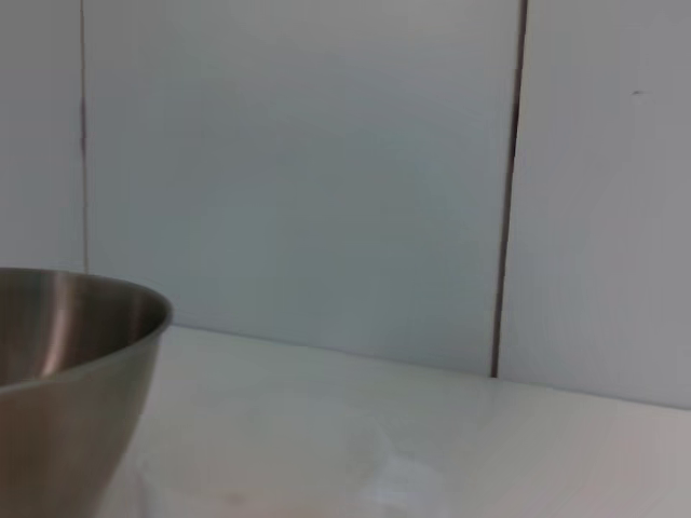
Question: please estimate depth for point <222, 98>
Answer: ~569 mm

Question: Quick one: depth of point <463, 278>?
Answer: ~514 mm

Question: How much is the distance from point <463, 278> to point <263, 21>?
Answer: ~269 mm

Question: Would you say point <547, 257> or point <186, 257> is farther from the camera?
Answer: point <186, 257>

